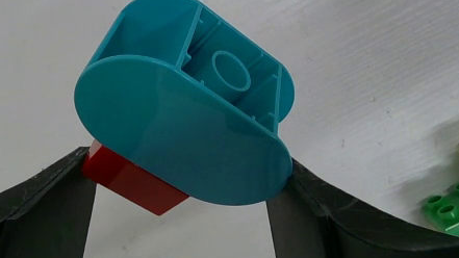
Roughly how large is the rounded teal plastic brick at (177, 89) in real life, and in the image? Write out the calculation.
True size ≈ 5.9 cm
Endpoints: (102, 42), (291, 160)
Apparent size = √((291 - 102)² + (160 - 42)²) = 223 px
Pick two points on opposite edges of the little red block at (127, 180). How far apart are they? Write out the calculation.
True size ≈ 3.2 cm
Endpoints: (86, 156), (172, 207)
Apparent size = √((172 - 86)² + (207 - 156)²) = 100 px
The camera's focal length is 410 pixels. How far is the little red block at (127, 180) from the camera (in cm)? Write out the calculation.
Depth = focal length × true size / apparent size = 410 × 3.2 / 100 = 13.1 cm
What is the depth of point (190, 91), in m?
0.094
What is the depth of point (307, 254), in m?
0.093
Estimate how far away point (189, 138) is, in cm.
10.6
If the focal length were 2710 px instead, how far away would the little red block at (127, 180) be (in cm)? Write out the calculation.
Depth = focal length × true size / apparent size = 2710 × 3.2 / 100 = 86.7 cm
